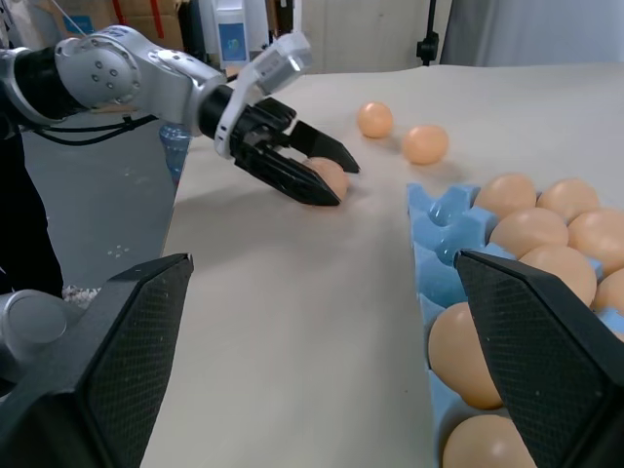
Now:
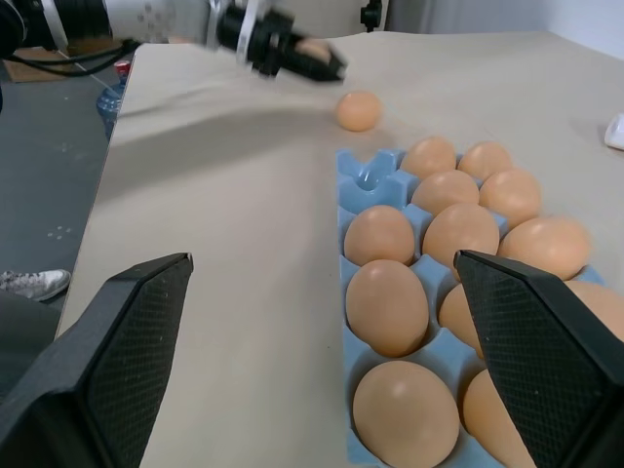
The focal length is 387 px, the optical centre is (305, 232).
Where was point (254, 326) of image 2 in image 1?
[329, 363]
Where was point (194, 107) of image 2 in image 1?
hidden
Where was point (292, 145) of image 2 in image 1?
[358, 178]
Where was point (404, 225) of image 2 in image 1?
hidden
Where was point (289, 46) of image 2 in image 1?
moved
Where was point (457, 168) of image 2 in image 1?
[538, 205]
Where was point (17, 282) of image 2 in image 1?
[78, 296]
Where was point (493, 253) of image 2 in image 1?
[590, 300]
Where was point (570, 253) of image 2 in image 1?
out of view
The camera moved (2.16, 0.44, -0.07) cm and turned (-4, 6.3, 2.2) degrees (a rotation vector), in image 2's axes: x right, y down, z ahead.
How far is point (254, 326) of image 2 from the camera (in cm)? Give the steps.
In image 1: (329, 363)
Lens distortion: small
Without the rotation = (329, 363) rotated by (4, -6.3, -2.2) degrees = (291, 333)
Parallax in x = 291 - 254 = 37 px
Pixels from centre = 291 - 305 = -14 px
Depth = (focal length · move right - pixels from centre · move ahead) / parallax = (387 · 2.16 - (-14) · (-0.07)) / 37 = (835.92 - 0.98) / 37 = 834.94 / 37 = 22.6 cm
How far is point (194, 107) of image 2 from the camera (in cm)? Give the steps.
In image 1: hidden, so can't triangulate
Estimated depth ≈ 46.7 cm
